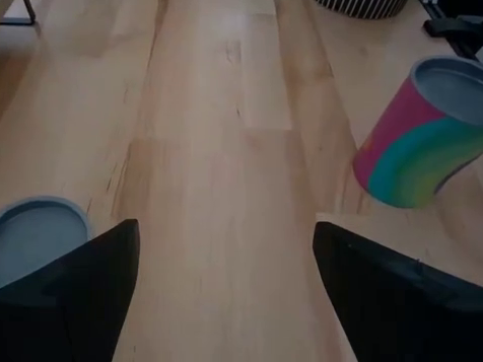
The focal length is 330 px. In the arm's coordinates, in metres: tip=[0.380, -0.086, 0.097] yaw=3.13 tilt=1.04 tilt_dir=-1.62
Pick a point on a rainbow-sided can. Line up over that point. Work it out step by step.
Rainbow-sided can: pixel (430, 134)
Going straight down, the gripper lands at: (212, 325)
Gap right in the image ≈ 0.121 m
Gap up in the image ≈ 0.085 m
Image right, in the arm's axes = (cos(yaw), sin(yaw)) = (cos(3.13), sin(3.13)) = (-1.000, 0.012)
Image up, in the arm's axes = (-sin(yaw), cos(yaw)) = (-0.012, -1.000)
Move = gap right · image right + gap up · image up = 0.121 · (-1.000, 0.012) + 0.085 · (-0.012, -1.000) = (-0.122, -0.084) m
New position = tip + move = (0.380, -0.086) + (-0.122, -0.084) = (0.258, -0.170) m
Length of the move = √((-0.122)² + (-0.084)²) = 0.148 m
Lined up before moving (within 0.02 m)? 0.148 ≥ 0.02, so no
